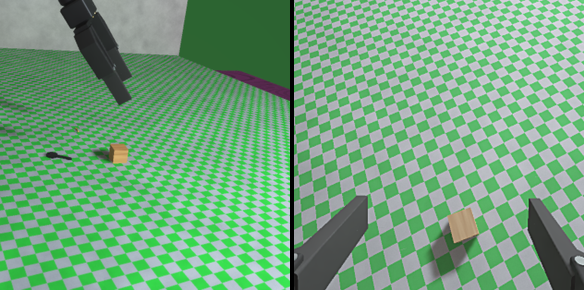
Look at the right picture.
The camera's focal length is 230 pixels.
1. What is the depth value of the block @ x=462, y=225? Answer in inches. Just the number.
9.8
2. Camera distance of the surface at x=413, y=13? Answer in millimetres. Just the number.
422
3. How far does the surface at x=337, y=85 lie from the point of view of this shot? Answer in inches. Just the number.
15.1
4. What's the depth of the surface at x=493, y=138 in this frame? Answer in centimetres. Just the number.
30.1
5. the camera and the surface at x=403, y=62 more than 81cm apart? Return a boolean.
false
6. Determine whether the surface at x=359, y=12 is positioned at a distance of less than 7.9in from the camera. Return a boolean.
false
